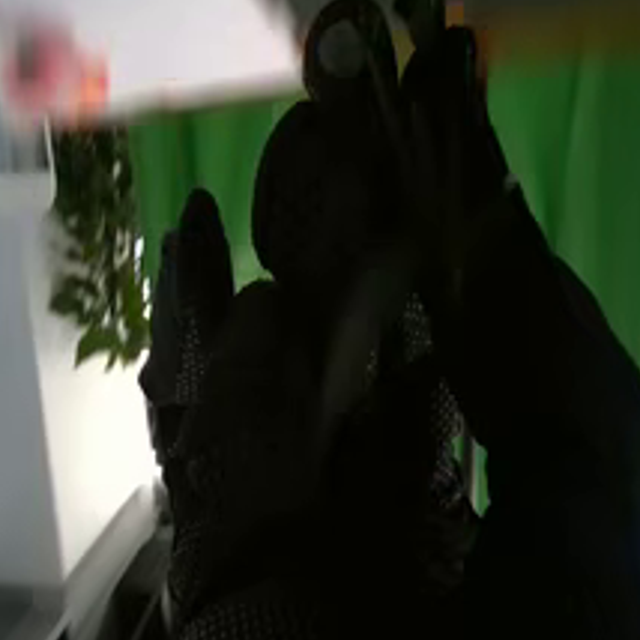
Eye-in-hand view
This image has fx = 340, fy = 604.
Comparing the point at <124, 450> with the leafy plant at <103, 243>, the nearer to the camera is the leafy plant at <103, 243>.
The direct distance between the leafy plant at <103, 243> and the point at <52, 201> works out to 0.35 metres.
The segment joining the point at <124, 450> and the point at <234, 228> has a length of 2.58 metres.
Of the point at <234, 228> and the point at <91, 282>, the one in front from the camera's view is the point at <234, 228>.
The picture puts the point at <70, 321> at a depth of 2.63 metres.
